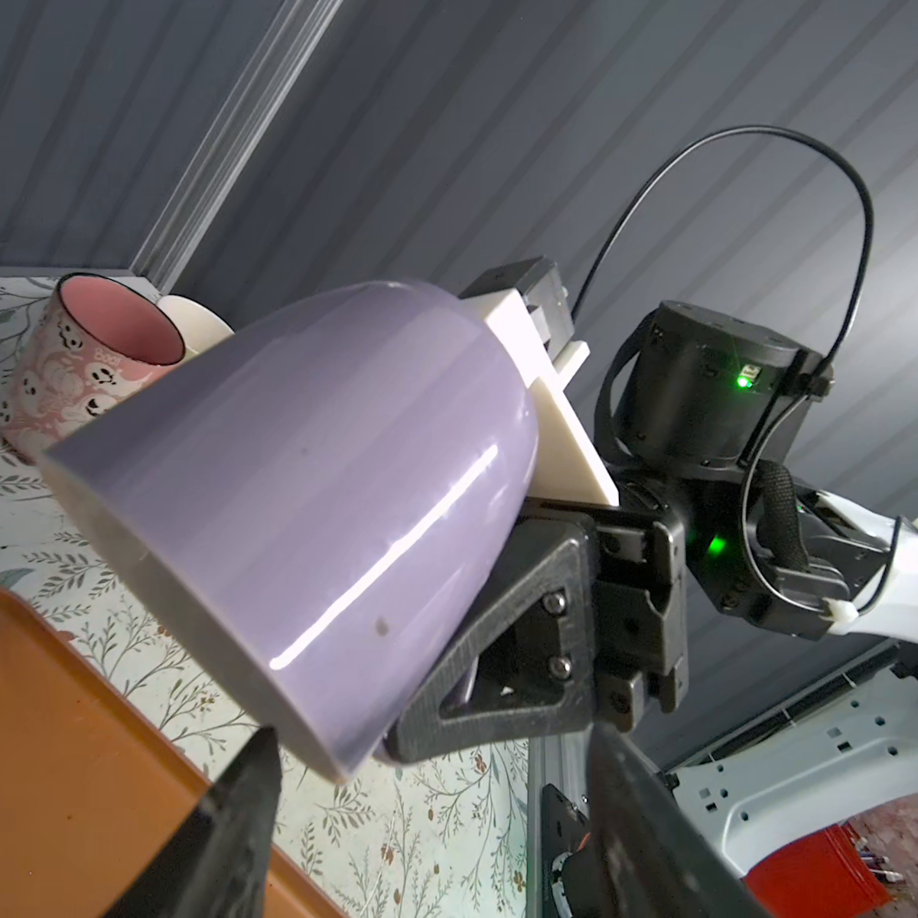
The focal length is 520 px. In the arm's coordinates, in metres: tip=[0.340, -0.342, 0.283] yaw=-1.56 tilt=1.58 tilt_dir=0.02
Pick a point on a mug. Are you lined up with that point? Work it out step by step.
Mug: at (56, 393)
Where the gripper would land if lowered vertically: below the image
Error right in the image ≈ -0.176 m
Error up in the image ≈ 0.275 m
Image right, in the arm's axes = (cos(yaw), sin(yaw)) = (cos(-1.56), sin(-1.56)) = (0.011, -1.000)
Image up, in the arm's axes = (-sin(yaw), cos(yaw)) = (1.000, 0.011)
Move = error right · image right + error up · image up = -0.176 · (0.011, -1.000) + 0.275 · (1.000, 0.011) = (0.273, 0.179) m
Goal = tip + move = (0.340, -0.342) + (0.273, 0.179) = (0.613, -0.163) m
Length of the move = √(0.273² + 0.179²) = 0.326 m
Lined up (within 0.02 m)? 0.326 ≥ 0.02, so no
